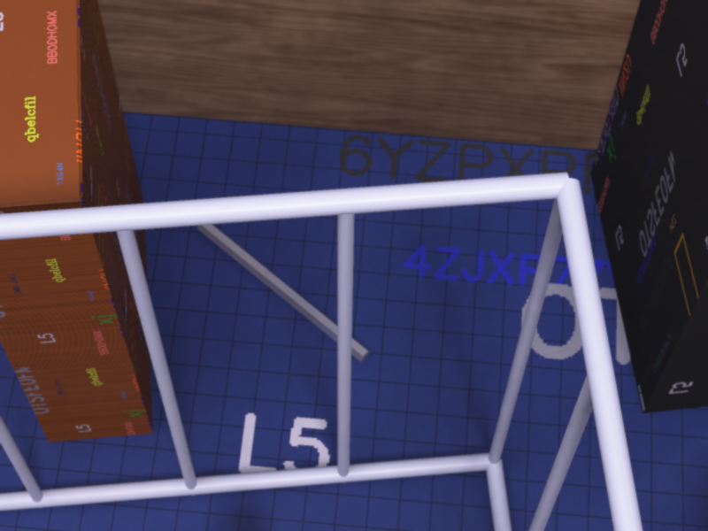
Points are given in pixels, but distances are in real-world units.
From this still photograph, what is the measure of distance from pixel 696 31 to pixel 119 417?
0.232 m

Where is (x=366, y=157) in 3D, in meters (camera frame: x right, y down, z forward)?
(0.005, -0.042, 0.594)

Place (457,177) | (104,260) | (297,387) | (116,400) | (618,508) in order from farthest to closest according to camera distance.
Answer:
1. (457,177)
2. (297,387)
3. (116,400)
4. (104,260)
5. (618,508)

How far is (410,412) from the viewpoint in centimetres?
54.6

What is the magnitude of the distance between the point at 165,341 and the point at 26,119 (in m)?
0.170

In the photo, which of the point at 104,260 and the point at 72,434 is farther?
the point at 72,434

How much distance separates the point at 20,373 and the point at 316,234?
0.456 feet

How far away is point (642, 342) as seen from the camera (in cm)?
53.6

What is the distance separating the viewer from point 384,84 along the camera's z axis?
4.439ft

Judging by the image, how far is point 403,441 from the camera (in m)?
0.541

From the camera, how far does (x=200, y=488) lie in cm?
52.6

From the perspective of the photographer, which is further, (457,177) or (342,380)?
(457,177)

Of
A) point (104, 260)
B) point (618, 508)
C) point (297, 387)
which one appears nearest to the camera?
point (618, 508)

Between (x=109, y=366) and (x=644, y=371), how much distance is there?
18.7 centimetres

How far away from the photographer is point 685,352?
1.638 feet

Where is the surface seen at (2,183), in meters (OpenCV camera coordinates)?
(-0.091, -0.021, 0.393)

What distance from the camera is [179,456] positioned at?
49.7 cm

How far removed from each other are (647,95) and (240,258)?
0.164 metres

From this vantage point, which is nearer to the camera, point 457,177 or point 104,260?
point 104,260

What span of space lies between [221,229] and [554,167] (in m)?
0.131

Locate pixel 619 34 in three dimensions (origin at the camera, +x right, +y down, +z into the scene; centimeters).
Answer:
(23.9, -20.8, 138.0)

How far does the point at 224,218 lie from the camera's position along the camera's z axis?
1.168ft

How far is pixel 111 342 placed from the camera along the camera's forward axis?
1.540 feet
